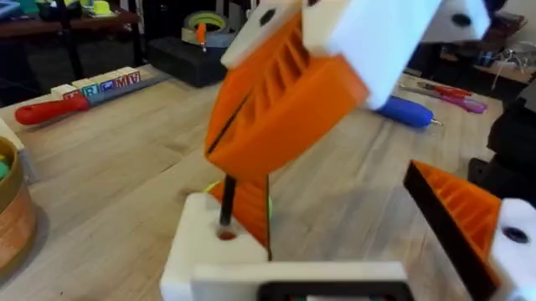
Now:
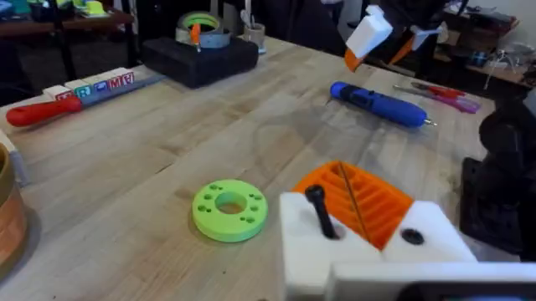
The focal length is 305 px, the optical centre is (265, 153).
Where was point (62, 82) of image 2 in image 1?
[69, 81]
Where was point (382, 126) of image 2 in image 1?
[387, 127]
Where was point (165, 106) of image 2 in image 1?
[171, 105]
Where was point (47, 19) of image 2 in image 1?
[54, 19]
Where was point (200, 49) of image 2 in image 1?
[206, 49]
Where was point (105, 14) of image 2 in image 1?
[111, 14]
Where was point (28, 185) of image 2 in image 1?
[35, 182]
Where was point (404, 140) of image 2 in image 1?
[410, 141]
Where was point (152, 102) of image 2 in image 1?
[157, 101]
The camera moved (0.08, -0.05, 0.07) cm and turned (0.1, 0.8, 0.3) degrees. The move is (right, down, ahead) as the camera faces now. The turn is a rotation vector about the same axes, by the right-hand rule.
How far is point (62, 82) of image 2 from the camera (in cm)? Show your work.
In image 1: (69, 81)
Lens distortion: small
Without the rotation = (69, 81) rotated by (-0.1, -0.8, -0.3) degrees = (63, 82)
Shift in x = 63 - 62 = 1 px, too small to triangulate
Depth ~ 246.1 cm
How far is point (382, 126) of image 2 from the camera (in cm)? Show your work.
In image 1: (387, 127)
Lens distortion: small
Without the rotation = (387, 127) rotated by (-0.1, -0.8, -0.3) degrees = (382, 127)
Shift in y = 127 - 126 = 1 px, too small to triangulate
Depth ~ 61.5 cm
